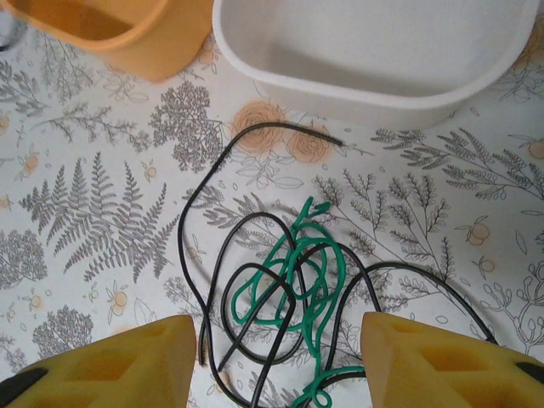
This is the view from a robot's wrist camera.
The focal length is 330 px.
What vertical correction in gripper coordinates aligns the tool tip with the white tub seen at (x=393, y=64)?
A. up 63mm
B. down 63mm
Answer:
A. up 63mm
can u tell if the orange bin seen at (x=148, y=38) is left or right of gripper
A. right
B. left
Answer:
B. left
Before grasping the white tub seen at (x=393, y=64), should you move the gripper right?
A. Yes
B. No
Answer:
A. Yes
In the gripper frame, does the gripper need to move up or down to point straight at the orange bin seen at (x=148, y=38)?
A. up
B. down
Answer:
A. up
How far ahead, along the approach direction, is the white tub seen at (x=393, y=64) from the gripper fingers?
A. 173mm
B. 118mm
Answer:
A. 173mm
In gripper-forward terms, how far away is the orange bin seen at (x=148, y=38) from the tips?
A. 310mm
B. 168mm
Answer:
B. 168mm
